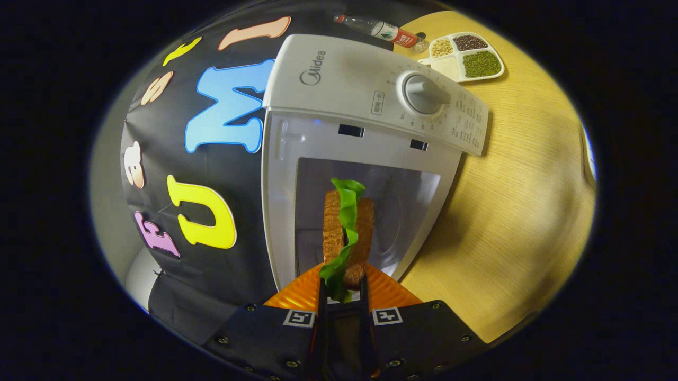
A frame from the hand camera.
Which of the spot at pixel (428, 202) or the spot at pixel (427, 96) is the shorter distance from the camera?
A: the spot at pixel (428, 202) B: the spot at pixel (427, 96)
B
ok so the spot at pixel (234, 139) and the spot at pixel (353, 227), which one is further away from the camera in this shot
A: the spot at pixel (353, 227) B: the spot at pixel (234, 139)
B
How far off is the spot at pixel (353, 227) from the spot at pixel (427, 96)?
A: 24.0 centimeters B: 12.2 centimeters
B
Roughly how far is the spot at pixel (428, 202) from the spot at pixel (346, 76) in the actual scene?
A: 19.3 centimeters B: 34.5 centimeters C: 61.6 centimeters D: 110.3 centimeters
A
